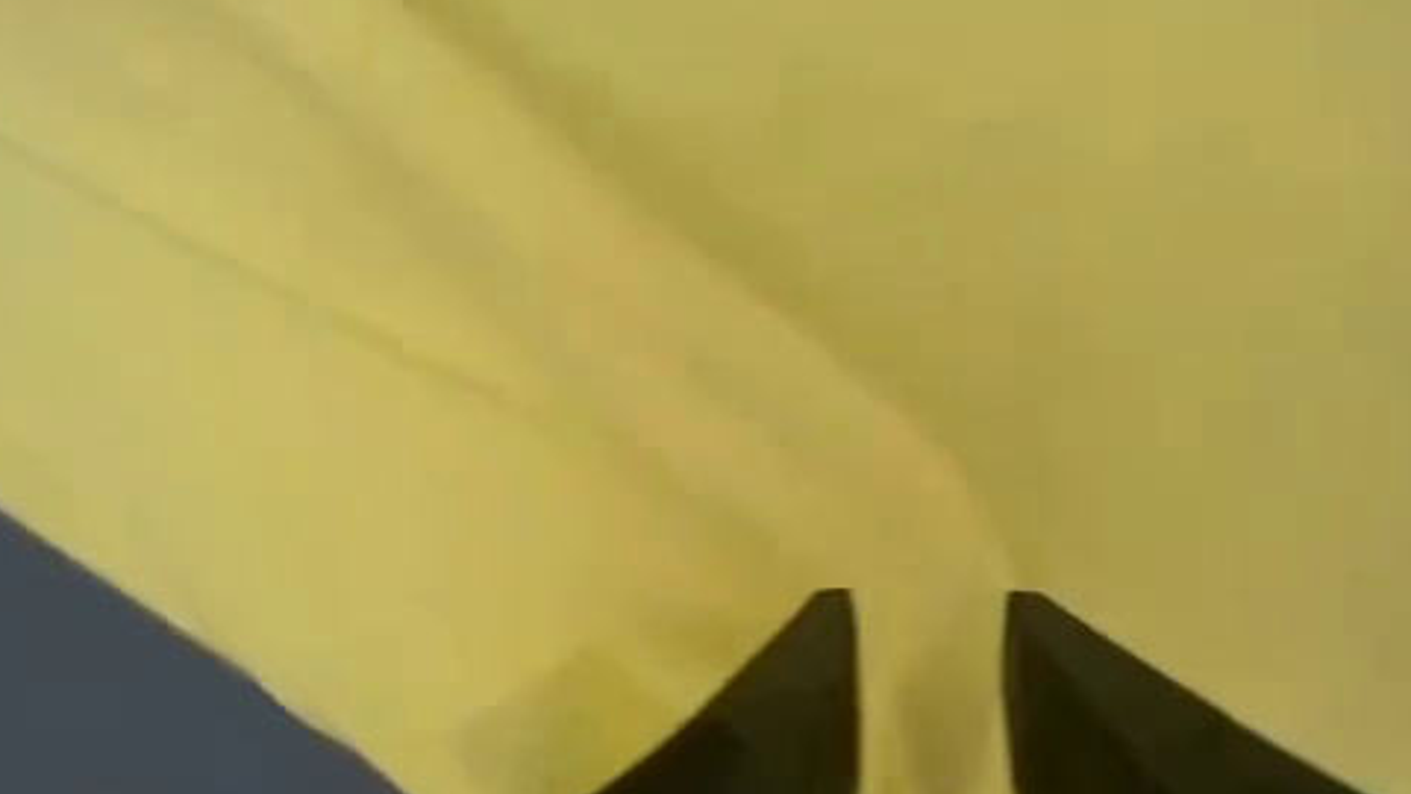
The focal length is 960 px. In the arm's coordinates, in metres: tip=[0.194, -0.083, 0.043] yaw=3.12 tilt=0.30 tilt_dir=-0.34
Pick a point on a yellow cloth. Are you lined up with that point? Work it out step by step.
Yellow cloth: at (915, 530)
Spot straight below the gripper: (979, 502)
Error right in the picture ≈ -0.010 m
Error up in the picture ≈ -0.005 m
Picture right, in the arm's axes = (cos(yaw), sin(yaw)) = (cos(3.12), sin(3.12)) = (-1.000, 0.022)
Picture up, in the arm's axes = (-sin(yaw), cos(yaw)) = (-0.022, -1.000)
Move = error right × picture right + error up × picture up = -0.010 × (-1.000, 0.022) + (-0.005) × (-0.022, -1.000) = (0.010, 0.005) m
Target = tip + move = (0.194, -0.083) + (0.010, 0.005) = (0.204, -0.078) m
Length of the move = √(0.010² + 0.005²) = 0.011 m
Lined up (within 0.02 m)? 0.011 < 0.02, so yes
